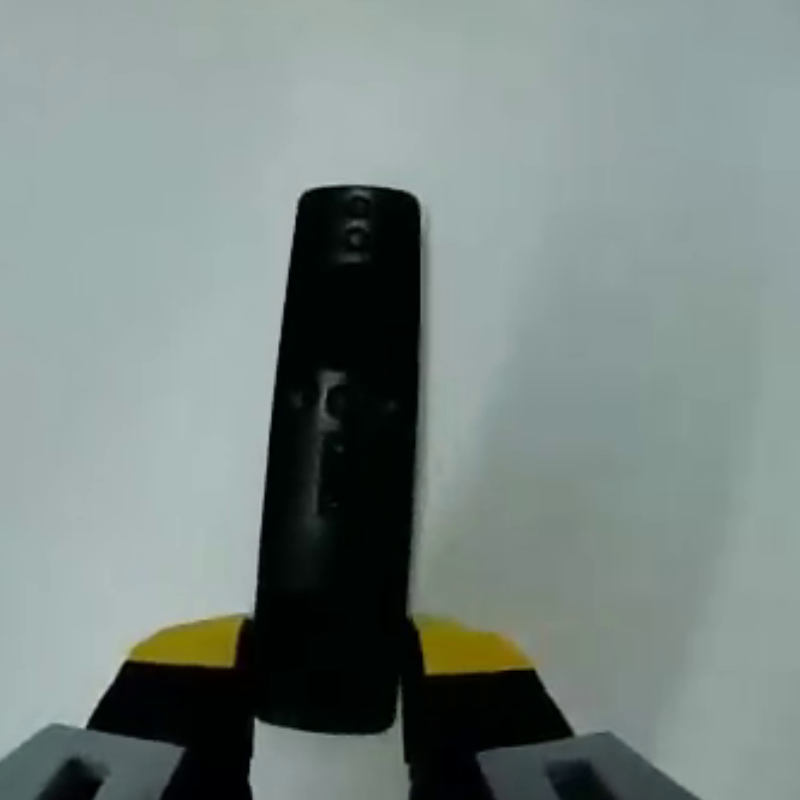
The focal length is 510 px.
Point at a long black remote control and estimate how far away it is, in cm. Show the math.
Location: (344, 445)
Opposite edges: (267, 453), (415, 465)
Span in pixels = √((415 - 267)² + (465 - 453)²) = 148 px
Actual span ≈ 3.7 cm
Depth = focal length × actual span / span in pixels = 510 × 3.7 / 148 = 12.8 cm
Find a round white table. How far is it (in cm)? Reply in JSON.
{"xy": [669, 277], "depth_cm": 15.8}
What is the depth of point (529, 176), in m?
0.170
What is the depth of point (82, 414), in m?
0.151
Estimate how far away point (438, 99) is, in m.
0.181
